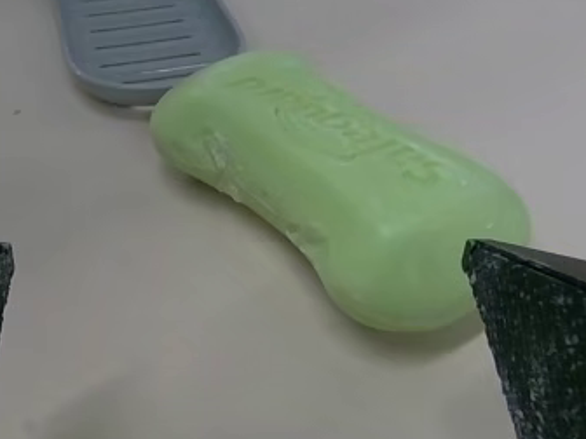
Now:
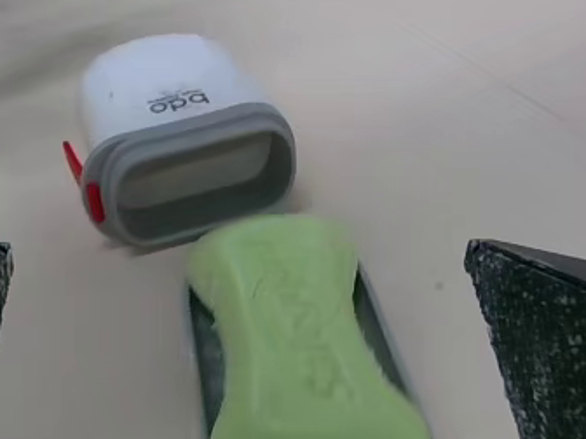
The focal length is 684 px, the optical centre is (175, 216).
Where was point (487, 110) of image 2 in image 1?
out of view
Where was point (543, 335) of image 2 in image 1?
on the gripper
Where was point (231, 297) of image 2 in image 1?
moved
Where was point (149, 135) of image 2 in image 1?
out of view
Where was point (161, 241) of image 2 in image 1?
out of view
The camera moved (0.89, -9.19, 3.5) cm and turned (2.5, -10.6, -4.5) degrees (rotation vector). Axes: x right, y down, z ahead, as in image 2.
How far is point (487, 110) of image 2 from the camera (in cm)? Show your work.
Same point in image 1: out of view, so can't triangulate
Depth by eye ~ 26.8 cm
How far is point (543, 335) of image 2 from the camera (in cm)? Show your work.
Same point in image 1: it moves with the camera, so can't triangulate
Depth by eye ~ 8.3 cm
